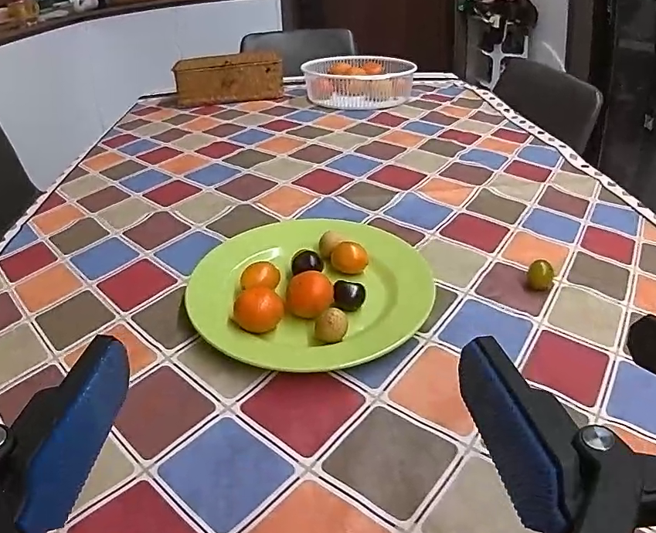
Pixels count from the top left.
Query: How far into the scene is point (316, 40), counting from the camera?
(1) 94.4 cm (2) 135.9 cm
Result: 2
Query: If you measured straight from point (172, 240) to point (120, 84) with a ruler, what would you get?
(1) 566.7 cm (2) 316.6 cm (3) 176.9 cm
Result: 3
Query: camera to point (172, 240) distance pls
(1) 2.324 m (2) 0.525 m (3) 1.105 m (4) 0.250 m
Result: 2
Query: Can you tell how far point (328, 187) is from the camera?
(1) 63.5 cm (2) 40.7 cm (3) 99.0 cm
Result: 1
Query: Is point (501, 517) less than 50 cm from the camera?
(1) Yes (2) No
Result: 1
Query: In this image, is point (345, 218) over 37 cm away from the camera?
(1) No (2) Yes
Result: 2
